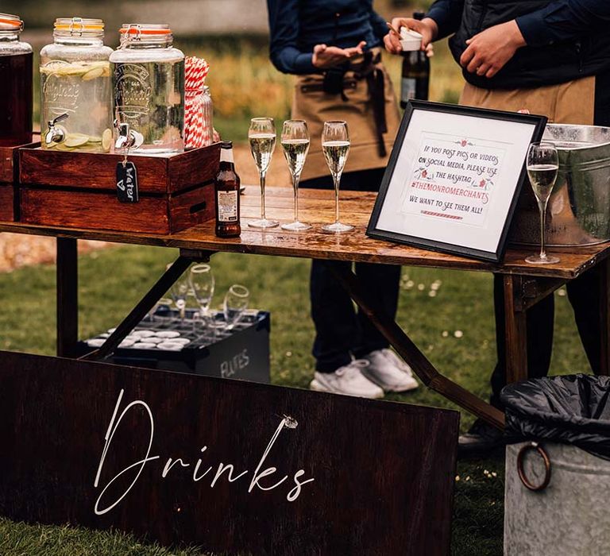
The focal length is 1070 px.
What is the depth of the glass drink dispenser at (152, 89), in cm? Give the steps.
Endpoints: (147, 24), (147, 153)
Physical size ~ 37.2 cm
Apparent size = 153 - 24 = 129 px
Depth = focal length * physical size / apparent size = 1070 * 37.2 / 129 = 308.6 cm
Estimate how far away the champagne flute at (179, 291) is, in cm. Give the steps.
Endpoints: (187, 269), (179, 315)
Physical size ~ 18.8 cm
Apparent size = sqrt((187 - 179)**2 + (315 - 269)**2) = 47 px
Depth = focal length * physical size / apparent size = 1070 * 18.8 / 47 = 428.0 cm
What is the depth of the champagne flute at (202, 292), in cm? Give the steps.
Endpoints: (195, 264), (208, 320)
Physical size ~ 23.2 cm
Apparent size = sqrt((208 - 195)**2 + (320 - 264)**2) = 57 px
Depth = focal length * physical size / apparent size = 1070 * 23.2 / 57 = 435.5 cm
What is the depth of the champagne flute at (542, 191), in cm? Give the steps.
Endpoints: (541, 142), (541, 264)
Physical size ~ 30.5 cm
Apparent size = 264 - 142 = 122 px
Depth = focal length * physical size / apparent size = 1070 * 30.5 / 122 = 267.5 cm
